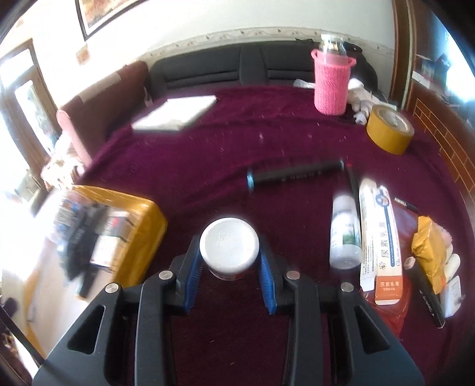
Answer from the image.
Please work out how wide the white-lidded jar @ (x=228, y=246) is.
1.3 inches
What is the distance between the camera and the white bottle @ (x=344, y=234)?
5.7 inches
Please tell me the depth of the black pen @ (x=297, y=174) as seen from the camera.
8.9 inches
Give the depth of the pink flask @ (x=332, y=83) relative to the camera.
10.7 inches
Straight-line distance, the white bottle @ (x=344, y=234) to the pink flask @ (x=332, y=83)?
12.1 inches
